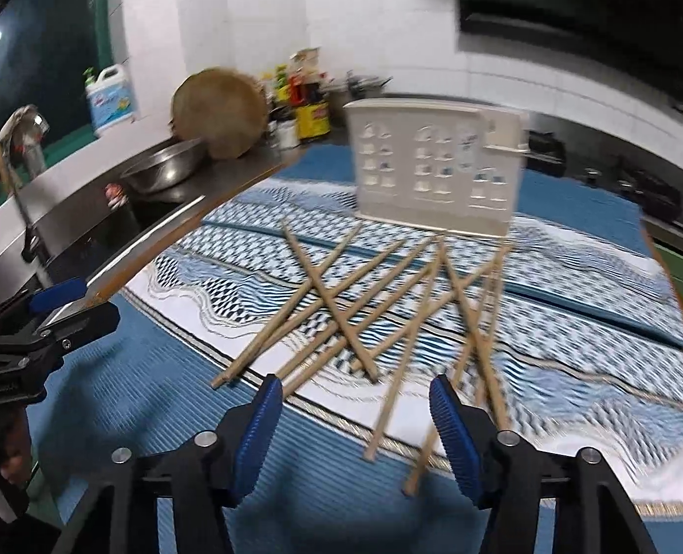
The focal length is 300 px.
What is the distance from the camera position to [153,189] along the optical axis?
0.700 m

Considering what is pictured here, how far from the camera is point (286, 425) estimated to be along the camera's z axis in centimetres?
17.8

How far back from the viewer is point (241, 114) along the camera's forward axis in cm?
72.3

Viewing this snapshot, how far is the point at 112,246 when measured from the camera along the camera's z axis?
1.702ft

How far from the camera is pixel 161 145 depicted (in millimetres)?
856

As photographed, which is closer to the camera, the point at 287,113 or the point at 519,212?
the point at 519,212

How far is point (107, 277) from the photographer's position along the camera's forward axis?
1.279ft

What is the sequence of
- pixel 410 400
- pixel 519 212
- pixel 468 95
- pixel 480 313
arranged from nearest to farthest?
pixel 410 400 < pixel 480 313 < pixel 519 212 < pixel 468 95

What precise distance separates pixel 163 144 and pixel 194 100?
8.70 inches

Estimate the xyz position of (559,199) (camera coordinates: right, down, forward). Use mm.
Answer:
(339, -131, 378)

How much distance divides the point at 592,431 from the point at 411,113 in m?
0.313

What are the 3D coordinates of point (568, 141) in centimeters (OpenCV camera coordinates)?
(78.7, -50.5, 77.0)

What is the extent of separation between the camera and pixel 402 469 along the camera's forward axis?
0.482 ft

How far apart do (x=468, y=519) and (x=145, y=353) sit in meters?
0.292

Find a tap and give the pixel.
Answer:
(26, 135)

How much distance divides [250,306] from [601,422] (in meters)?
0.309

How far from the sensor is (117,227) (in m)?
0.623

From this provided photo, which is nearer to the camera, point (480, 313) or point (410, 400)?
point (410, 400)
